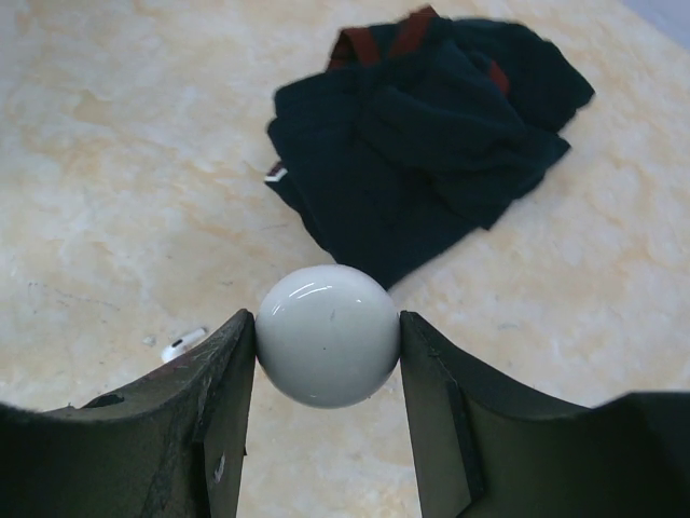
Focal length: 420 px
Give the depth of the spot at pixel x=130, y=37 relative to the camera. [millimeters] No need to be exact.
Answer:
369
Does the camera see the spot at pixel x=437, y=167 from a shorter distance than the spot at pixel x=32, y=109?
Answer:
Yes
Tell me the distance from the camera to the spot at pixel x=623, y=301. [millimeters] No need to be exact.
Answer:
327
